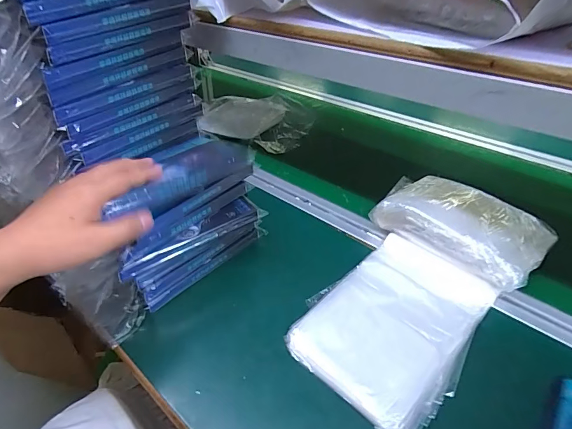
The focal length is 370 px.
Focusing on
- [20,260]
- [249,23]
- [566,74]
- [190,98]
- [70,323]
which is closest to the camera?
[20,260]

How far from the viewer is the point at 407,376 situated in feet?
1.137

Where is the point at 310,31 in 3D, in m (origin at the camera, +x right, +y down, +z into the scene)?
(0.028, -0.217, 0.441)

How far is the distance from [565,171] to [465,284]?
1.156ft

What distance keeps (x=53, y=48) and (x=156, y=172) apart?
140 mm

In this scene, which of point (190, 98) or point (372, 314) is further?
point (190, 98)

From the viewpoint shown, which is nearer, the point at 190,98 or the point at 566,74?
the point at 566,74

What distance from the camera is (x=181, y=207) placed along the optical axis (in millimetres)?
378

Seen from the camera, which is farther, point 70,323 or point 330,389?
point 70,323

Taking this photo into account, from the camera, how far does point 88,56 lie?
0.337 metres

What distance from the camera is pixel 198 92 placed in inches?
17.74

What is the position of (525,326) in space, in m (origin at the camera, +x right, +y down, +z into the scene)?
(0.238, 0.112, 0.395)

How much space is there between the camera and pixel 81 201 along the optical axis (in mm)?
294

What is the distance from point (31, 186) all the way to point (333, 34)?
1.210 ft

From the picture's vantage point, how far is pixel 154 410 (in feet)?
1.532

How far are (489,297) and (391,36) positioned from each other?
0.957 feet

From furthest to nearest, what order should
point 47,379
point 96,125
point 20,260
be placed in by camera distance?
1. point 47,379
2. point 96,125
3. point 20,260

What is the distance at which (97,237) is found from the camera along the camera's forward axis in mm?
297

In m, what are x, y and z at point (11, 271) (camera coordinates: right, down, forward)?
(-0.211, 0.044, 0.267)

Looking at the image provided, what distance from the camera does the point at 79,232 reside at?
287mm

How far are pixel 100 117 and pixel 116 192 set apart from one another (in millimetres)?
101

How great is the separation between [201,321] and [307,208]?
221 millimetres

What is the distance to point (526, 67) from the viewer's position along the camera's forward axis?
0.330 m
